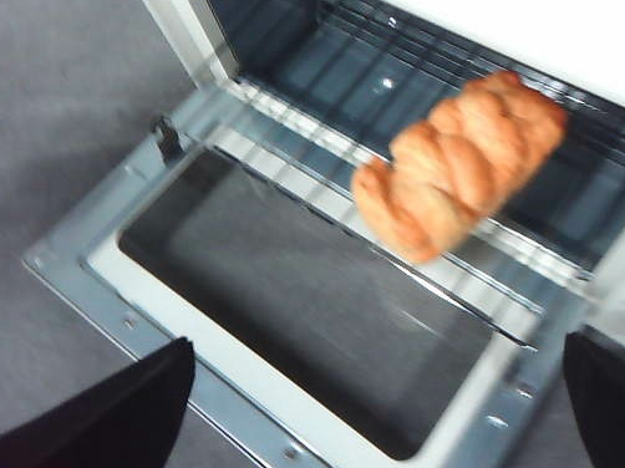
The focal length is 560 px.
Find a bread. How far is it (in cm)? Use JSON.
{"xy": [463, 158], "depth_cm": 25.1}
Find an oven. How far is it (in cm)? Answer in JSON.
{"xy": [381, 381], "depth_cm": 33.3}
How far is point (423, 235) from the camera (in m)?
0.248
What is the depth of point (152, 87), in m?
0.448
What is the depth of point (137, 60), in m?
0.463
